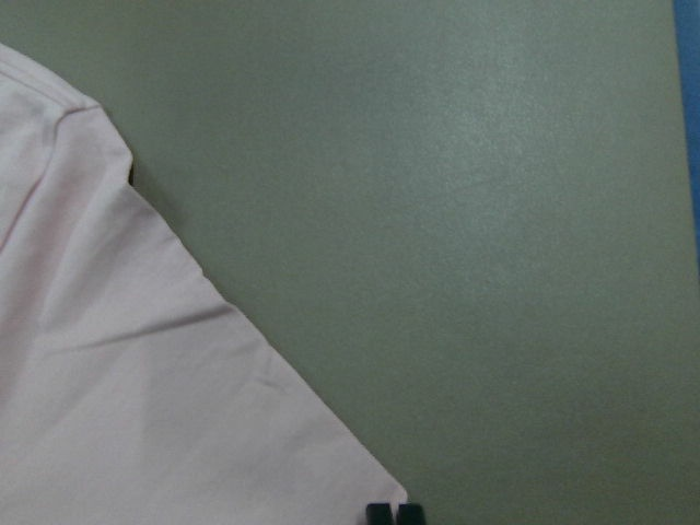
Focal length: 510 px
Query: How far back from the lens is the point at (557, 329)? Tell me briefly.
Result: 6.6 inches from the camera.
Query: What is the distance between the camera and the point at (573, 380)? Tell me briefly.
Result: Roughly 6.5 inches from the viewpoint.
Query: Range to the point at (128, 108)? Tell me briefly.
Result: Roughly 7.8 inches.
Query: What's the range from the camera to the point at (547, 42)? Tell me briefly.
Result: 7.6 inches or so.
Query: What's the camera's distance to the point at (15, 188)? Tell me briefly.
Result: About 7.5 inches.
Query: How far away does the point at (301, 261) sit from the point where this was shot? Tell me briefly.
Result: It's roughly 7.1 inches from the lens.
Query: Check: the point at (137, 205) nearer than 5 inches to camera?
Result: no
